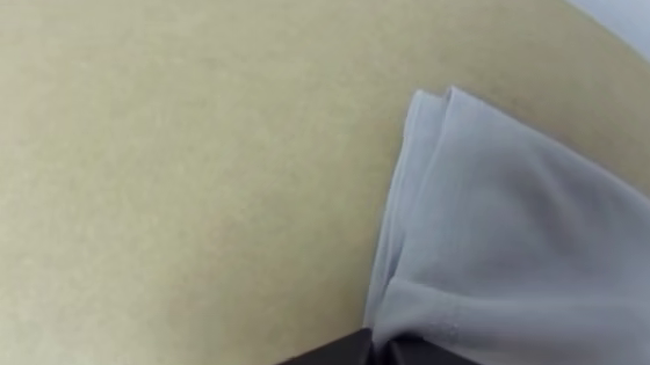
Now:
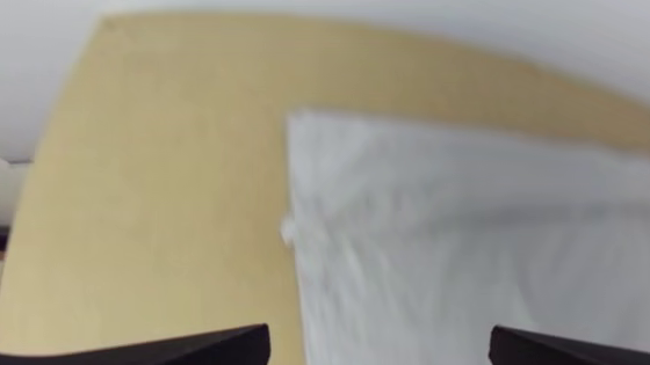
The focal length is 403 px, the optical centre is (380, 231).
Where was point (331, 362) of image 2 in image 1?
out of view
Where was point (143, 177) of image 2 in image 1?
[53, 140]
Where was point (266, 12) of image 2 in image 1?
out of view
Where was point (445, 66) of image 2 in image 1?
out of view
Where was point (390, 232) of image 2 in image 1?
out of view
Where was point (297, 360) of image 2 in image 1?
out of view
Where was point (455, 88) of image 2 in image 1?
out of view
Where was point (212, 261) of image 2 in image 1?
out of view
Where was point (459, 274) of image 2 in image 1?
out of view
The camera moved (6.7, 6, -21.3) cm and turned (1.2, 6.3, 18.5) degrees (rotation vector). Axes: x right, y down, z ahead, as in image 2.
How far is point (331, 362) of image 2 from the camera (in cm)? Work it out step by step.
Same point in image 1: out of view, so can't triangulate
Depth by eye ≈ 30.0 cm
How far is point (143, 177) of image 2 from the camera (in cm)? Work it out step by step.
Same point in image 1: (53, 140)
Lens distortion: too large to triangulate
Depth by eye ≈ 31.6 cm
